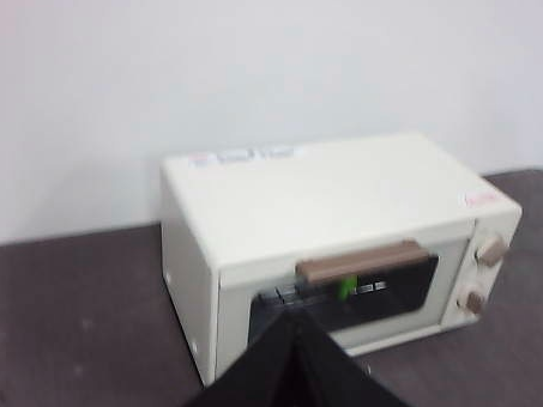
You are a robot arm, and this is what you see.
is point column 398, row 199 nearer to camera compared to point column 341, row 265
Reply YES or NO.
NO
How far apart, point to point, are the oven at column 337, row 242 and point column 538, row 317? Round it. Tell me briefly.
Around 41 cm.
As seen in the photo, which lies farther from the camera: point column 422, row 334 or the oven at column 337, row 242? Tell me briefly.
Farther: point column 422, row 334
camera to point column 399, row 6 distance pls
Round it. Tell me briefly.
Around 83 cm.
